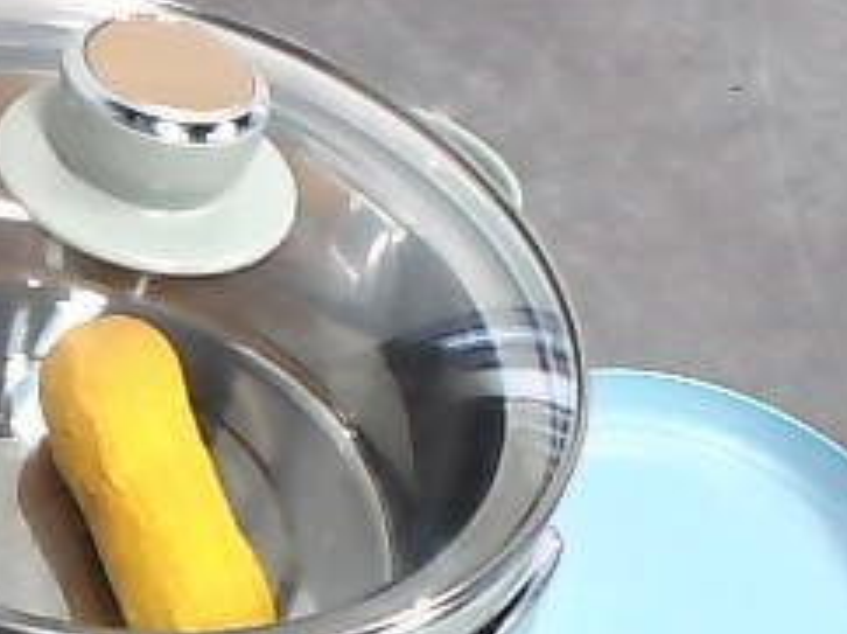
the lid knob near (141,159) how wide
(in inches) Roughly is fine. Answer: 2 inches
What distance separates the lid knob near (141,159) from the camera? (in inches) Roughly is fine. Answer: 13 inches
